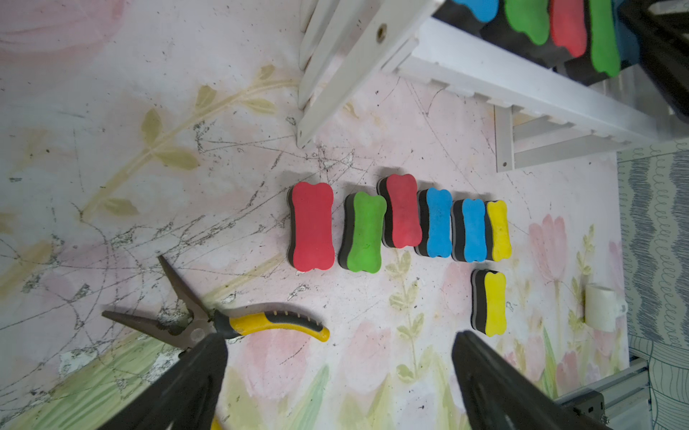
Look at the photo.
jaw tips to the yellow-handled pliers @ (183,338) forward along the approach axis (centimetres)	5
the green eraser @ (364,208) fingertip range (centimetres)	15
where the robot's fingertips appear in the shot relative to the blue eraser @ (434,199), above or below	below
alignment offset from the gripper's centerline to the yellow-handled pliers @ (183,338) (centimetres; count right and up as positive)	-11, -7
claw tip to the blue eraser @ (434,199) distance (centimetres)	21
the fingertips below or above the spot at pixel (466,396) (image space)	above
